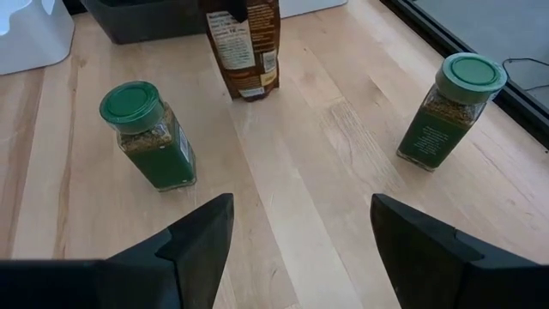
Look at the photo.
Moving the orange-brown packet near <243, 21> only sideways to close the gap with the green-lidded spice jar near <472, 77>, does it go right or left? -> Right
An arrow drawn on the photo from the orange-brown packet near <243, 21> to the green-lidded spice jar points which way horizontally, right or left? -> Right
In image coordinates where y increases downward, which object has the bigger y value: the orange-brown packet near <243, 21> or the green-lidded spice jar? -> The green-lidded spice jar
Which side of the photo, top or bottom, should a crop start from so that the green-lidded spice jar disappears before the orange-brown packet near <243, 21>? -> Bottom
